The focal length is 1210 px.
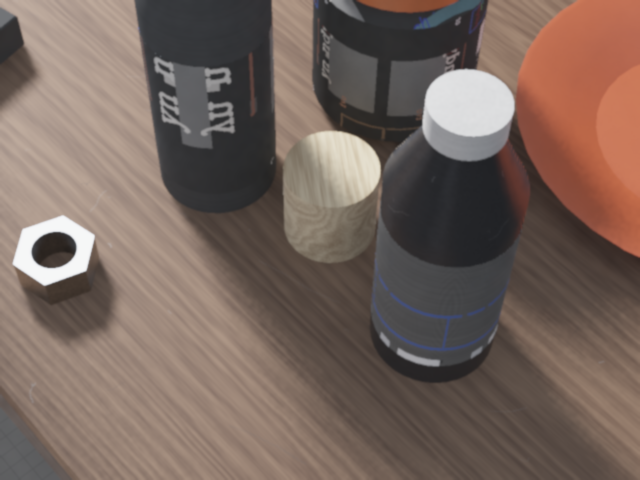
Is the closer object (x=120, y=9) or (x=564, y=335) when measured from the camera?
(x=564, y=335)

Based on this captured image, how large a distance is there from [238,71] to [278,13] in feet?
0.519

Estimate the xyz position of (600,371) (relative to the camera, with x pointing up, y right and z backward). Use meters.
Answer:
(-0.057, 0.121, -0.522)

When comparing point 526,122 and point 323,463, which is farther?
point 526,122

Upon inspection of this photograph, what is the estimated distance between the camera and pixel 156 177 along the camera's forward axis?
579 millimetres

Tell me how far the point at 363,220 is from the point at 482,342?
7.7 cm

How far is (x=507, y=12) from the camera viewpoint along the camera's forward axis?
0.646m

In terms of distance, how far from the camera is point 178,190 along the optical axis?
0.563 metres

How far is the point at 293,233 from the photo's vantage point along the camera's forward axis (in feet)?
1.796

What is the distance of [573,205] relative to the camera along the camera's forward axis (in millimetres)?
548

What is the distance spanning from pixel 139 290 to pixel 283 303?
6.5cm

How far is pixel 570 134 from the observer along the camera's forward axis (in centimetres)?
58.5

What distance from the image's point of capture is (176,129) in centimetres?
52.4

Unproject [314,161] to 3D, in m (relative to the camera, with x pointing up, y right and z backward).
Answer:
(0.034, -0.002, -0.532)

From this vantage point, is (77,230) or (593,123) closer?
(77,230)

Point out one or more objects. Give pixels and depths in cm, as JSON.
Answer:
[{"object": "nut", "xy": [51, 244], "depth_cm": 54.7}]

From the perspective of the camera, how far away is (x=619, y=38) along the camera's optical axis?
622mm

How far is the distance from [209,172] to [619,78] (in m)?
0.220
